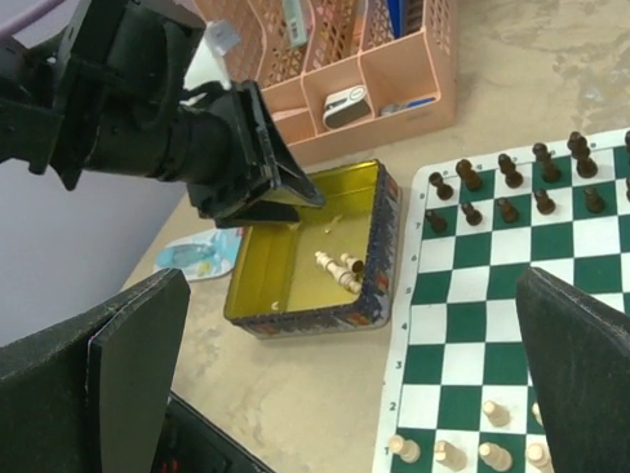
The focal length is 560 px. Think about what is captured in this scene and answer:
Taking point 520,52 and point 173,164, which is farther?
point 520,52

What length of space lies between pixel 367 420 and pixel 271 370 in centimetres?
13.2

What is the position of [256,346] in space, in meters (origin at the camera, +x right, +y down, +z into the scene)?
(-0.063, 0.120, 0.620)

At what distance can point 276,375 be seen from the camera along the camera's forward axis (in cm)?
58.5

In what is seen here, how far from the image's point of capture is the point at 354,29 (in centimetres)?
80.6

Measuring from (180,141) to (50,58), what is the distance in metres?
0.092

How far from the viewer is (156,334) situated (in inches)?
5.09

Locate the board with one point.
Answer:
(554, 275)

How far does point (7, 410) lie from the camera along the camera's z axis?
0.076m

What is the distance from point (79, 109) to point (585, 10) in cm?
53.7

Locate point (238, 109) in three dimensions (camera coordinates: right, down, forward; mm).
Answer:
(-57, -96, 427)

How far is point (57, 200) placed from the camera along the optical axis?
771mm

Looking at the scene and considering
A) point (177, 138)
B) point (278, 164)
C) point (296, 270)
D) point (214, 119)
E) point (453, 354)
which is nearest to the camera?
point (177, 138)

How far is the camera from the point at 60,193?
2.526 ft

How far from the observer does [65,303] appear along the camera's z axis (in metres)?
0.813

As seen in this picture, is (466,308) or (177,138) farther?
(466,308)

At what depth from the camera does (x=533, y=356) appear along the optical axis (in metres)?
0.133

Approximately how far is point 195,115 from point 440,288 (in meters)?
0.270
